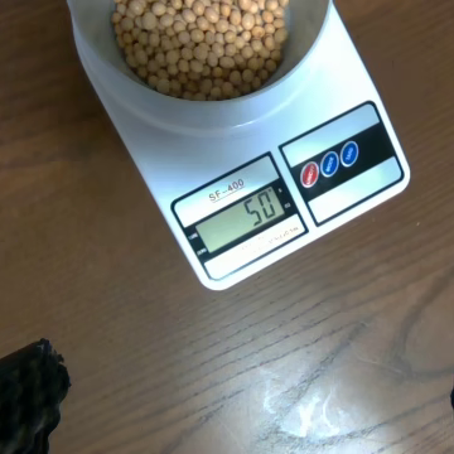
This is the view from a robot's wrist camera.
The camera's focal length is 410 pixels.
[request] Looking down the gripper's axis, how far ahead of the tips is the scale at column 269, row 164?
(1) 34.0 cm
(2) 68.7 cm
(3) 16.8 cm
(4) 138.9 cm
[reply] (3) 16.8 cm
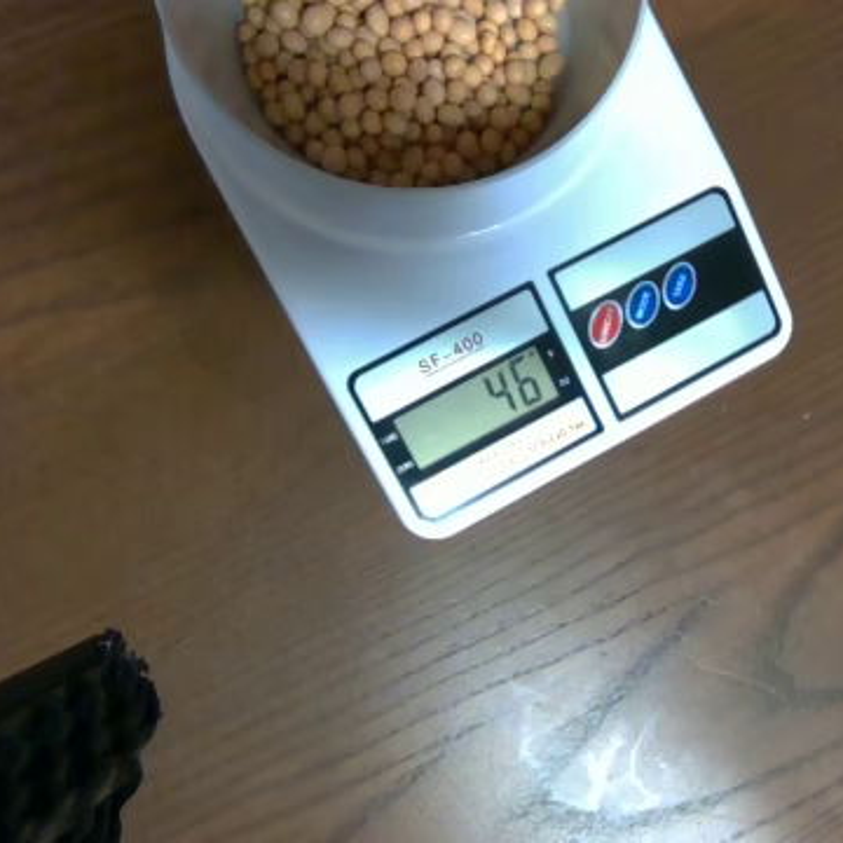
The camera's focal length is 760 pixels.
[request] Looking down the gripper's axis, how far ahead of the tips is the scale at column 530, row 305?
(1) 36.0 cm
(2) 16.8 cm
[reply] (2) 16.8 cm
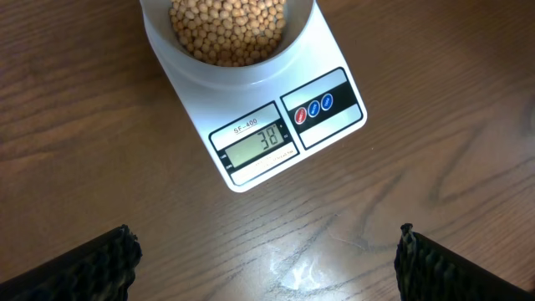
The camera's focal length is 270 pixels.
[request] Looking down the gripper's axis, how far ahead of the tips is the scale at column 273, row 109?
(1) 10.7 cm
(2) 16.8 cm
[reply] (2) 16.8 cm
